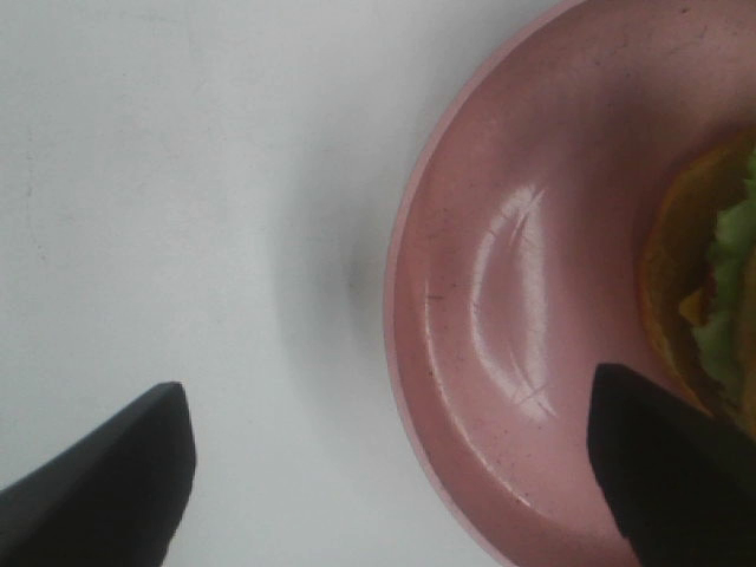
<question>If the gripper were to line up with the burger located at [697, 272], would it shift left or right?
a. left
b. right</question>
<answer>b</answer>
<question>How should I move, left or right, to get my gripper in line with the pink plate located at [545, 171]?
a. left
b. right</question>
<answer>b</answer>
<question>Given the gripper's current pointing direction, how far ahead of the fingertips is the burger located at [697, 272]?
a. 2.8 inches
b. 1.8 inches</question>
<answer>a</answer>
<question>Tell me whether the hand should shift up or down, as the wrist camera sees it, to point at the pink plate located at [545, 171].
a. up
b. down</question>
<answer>a</answer>
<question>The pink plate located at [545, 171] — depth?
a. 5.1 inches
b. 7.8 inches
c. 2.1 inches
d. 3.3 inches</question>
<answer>b</answer>
